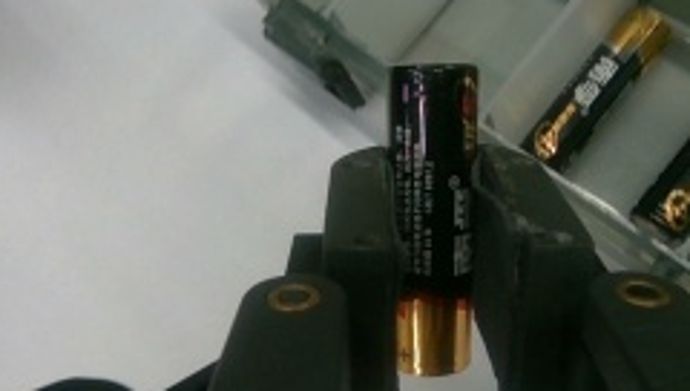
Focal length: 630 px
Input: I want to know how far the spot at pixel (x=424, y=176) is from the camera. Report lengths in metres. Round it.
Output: about 0.09 metres
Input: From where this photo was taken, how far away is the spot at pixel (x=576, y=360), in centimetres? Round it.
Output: about 8 centimetres
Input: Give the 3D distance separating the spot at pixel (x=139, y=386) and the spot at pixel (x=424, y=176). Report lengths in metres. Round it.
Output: about 0.14 metres
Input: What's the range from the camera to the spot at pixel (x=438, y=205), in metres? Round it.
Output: about 0.09 metres
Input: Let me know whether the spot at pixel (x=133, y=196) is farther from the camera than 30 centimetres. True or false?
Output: false
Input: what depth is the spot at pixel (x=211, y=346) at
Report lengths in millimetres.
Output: about 185 millimetres
